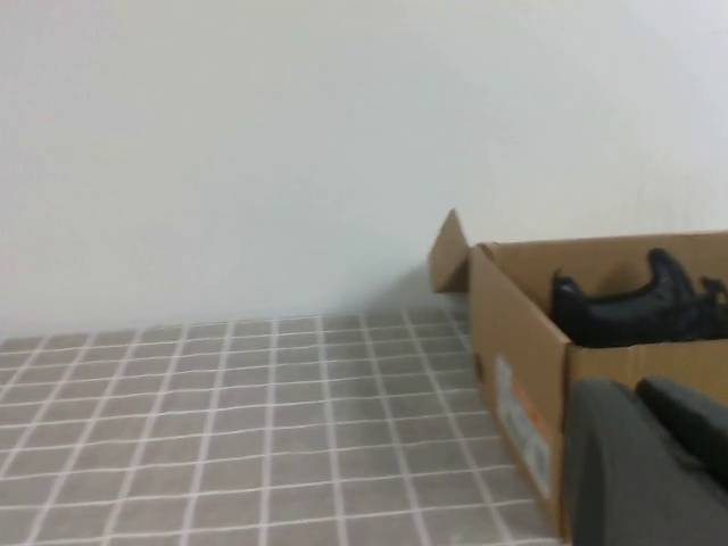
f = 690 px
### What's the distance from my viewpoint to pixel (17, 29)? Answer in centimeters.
approx. 63.6cm

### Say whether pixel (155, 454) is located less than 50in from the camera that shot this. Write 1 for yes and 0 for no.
1

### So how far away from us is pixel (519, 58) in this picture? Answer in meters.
approx. 0.695m

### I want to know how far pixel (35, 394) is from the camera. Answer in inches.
approx. 25.2in

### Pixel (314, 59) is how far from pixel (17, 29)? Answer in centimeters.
approx. 27.2cm

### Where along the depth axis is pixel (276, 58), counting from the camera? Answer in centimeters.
approx. 67.0cm

